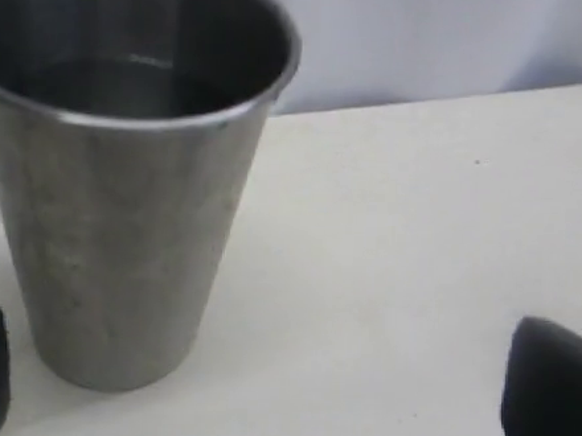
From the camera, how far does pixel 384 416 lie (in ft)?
0.775

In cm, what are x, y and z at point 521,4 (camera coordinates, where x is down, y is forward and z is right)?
(-12.4, 38.7, 13.4)

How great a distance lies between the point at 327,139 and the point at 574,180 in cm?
13.6

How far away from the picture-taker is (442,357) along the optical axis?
0.261m

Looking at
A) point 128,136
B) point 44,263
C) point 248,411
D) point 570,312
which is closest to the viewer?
point 128,136

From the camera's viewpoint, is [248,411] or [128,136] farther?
[248,411]

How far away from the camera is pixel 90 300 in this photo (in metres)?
0.186

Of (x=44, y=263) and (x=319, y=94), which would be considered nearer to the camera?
(x=44, y=263)

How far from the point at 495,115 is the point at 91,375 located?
286mm

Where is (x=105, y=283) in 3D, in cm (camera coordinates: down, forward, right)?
(1.8, 18.0, -5.2)

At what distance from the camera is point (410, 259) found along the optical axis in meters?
0.298

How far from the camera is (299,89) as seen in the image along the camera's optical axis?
36.2 cm

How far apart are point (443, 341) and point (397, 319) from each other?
0.020 metres

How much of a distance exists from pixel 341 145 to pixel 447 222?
71 mm

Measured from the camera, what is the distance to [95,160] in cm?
14.3

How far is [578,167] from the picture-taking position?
373mm

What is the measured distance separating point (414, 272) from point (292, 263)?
0.180ft

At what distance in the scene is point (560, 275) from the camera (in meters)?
0.306

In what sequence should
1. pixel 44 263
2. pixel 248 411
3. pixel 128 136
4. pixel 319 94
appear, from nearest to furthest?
pixel 128 136 < pixel 44 263 < pixel 248 411 < pixel 319 94

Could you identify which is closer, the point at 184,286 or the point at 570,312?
the point at 184,286

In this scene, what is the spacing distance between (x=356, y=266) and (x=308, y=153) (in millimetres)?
79

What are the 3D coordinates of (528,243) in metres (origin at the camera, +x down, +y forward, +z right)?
(0.012, 0.318, 0.114)

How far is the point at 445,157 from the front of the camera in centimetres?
35.9
